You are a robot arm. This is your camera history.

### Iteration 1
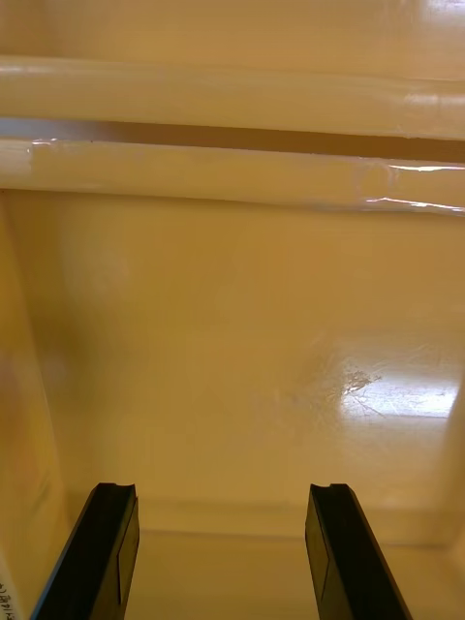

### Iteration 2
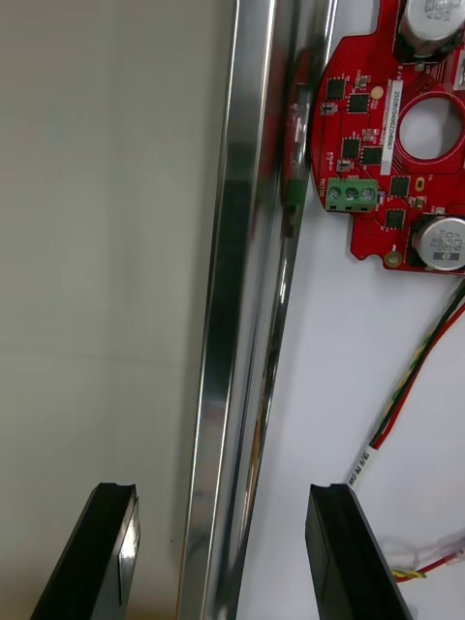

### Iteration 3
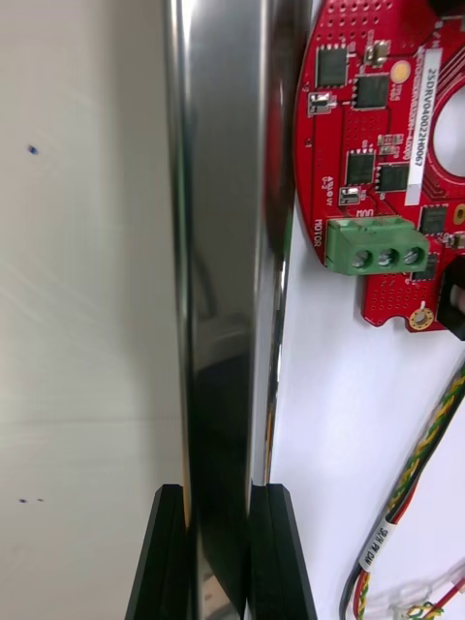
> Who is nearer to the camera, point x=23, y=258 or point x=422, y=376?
point x=23, y=258
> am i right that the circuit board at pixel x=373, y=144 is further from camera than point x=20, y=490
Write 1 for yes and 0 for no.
0
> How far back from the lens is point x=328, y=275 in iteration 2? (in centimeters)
14.3
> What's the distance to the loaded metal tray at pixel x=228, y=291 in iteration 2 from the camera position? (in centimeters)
11.7
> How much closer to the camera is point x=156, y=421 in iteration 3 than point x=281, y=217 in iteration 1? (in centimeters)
5.5
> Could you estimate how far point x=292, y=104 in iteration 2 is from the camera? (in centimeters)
12.3
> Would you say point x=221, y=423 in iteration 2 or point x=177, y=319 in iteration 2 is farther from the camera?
point x=177, y=319 in iteration 2
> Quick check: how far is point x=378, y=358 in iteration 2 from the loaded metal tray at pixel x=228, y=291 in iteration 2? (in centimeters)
7.2
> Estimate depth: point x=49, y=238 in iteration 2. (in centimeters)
15.1
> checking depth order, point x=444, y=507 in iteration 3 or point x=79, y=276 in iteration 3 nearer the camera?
point x=79, y=276 in iteration 3
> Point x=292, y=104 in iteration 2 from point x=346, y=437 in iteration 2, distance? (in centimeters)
13.0
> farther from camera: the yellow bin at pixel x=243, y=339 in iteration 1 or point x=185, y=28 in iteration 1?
yellow bin at pixel x=243, y=339 in iteration 1
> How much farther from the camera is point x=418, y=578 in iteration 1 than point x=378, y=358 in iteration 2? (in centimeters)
13.0
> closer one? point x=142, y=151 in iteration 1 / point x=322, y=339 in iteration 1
point x=142, y=151 in iteration 1
